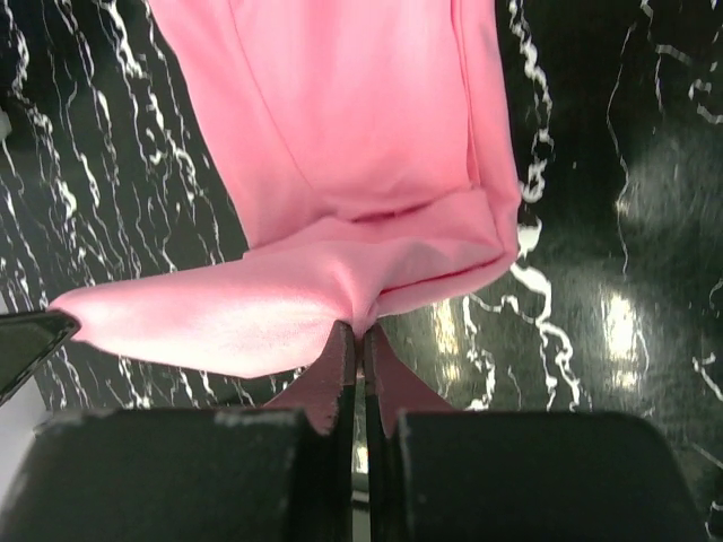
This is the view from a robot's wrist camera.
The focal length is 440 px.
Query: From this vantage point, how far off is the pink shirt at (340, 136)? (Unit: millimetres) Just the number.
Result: 297
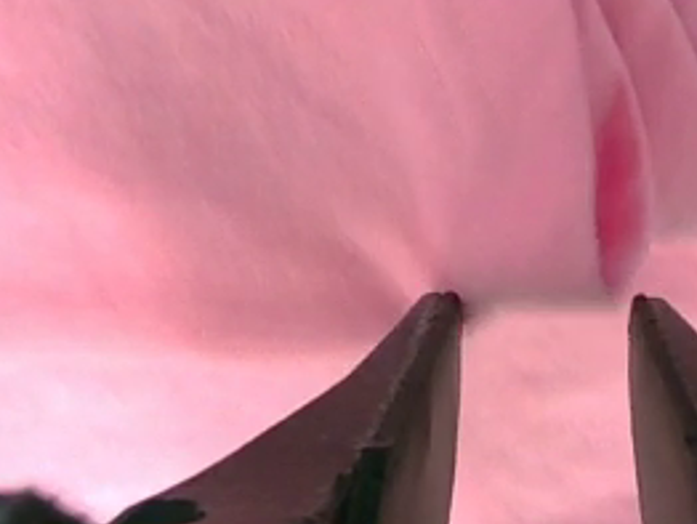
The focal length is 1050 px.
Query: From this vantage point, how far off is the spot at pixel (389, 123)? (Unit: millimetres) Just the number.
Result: 153
